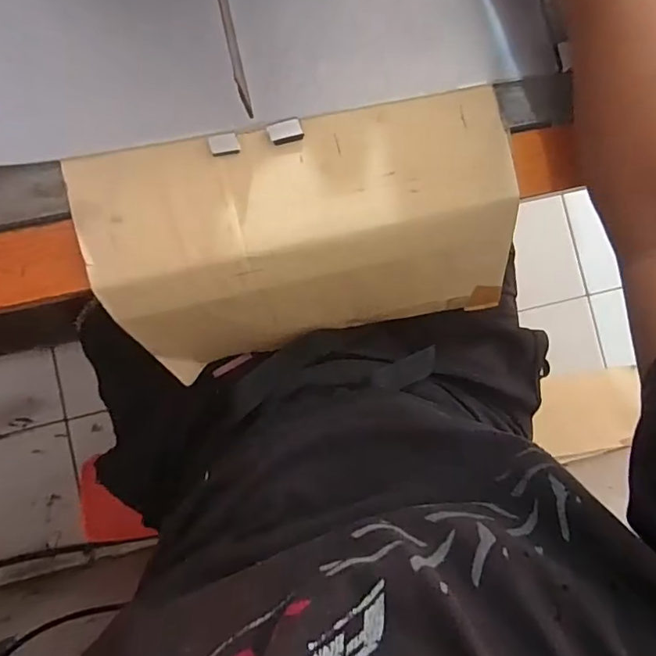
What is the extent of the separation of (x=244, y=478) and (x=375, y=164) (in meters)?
0.238

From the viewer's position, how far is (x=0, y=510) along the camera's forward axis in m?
1.212

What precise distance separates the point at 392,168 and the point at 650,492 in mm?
257

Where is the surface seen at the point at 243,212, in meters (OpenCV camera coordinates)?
(-0.056, -0.083, 0.358)

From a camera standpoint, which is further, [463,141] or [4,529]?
[4,529]

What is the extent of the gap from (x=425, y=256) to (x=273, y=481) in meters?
0.198

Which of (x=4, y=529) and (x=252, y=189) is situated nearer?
(x=252, y=189)

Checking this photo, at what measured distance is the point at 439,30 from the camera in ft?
1.137

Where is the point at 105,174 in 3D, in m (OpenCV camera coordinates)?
(-0.147, -0.107, 0.358)

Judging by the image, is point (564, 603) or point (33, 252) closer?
point (564, 603)

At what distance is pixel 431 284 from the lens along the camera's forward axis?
0.429 m

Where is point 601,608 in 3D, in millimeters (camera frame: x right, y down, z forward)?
(114, 114, 206)

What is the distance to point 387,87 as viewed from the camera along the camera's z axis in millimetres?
352

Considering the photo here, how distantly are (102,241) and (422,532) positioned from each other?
0.899 ft

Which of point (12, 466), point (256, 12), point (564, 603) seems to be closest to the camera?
point (564, 603)

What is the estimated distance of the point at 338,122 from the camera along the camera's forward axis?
350 millimetres

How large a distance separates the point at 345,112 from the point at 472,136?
95mm

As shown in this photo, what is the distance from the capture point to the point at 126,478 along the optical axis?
532 millimetres

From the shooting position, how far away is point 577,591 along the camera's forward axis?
0.216 metres

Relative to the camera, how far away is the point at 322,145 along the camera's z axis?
1.157ft

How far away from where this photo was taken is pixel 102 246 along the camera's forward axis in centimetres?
35.9

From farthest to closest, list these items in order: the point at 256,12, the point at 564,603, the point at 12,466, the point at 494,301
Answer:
the point at 12,466
the point at 494,301
the point at 256,12
the point at 564,603

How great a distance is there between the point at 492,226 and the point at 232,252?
0.196m
